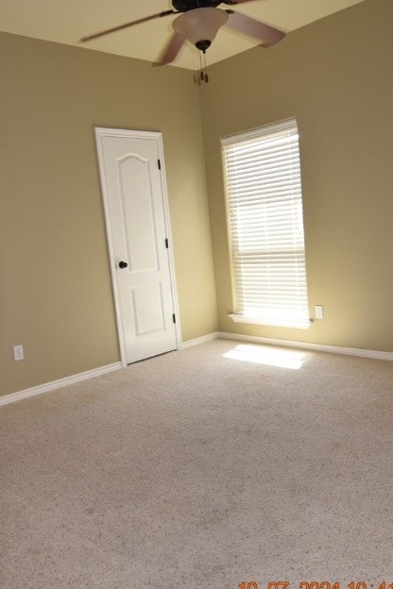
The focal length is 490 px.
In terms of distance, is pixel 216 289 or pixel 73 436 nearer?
pixel 73 436

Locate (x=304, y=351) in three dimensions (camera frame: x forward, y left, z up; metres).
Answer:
(4.58, -1.01, -0.53)

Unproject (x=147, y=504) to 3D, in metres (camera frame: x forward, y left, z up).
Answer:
(2.25, 0.23, -0.98)

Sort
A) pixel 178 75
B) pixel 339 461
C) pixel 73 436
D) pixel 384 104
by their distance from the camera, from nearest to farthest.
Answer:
pixel 339 461
pixel 73 436
pixel 384 104
pixel 178 75

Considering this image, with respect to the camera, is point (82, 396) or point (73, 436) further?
point (82, 396)

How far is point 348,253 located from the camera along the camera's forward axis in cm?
419

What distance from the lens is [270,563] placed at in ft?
5.91

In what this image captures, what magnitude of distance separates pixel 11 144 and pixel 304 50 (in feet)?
8.40

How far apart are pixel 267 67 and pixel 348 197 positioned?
1.45 meters

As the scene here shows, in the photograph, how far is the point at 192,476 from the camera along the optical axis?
8.13 ft

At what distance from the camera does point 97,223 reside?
14.3 feet

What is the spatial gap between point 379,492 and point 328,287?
2.39m

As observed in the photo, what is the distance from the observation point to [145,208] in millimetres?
4689

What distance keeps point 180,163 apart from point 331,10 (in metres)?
1.86

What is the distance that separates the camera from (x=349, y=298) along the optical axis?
4247 millimetres

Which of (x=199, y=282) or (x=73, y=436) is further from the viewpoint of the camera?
(x=199, y=282)

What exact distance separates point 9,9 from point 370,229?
313cm

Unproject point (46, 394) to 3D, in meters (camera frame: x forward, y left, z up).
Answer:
(3.97, 1.23, -0.82)

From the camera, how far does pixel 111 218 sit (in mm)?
4426

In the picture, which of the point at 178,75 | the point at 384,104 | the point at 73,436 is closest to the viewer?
the point at 73,436

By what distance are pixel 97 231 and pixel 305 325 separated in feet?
6.84

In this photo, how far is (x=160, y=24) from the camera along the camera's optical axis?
3.79m

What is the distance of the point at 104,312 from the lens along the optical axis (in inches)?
174
